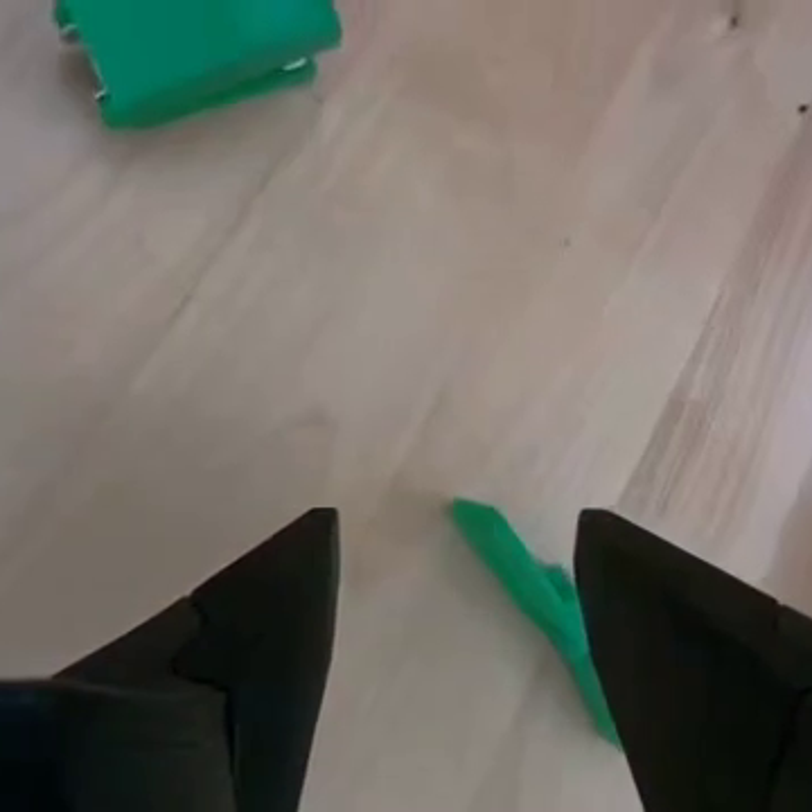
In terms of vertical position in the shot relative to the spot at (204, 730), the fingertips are further up.
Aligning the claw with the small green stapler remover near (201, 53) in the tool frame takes 1.5 in to the left and 2.7 in up.
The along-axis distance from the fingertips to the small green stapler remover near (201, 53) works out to 0.8 in.
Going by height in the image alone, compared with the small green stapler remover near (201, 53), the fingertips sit lower.
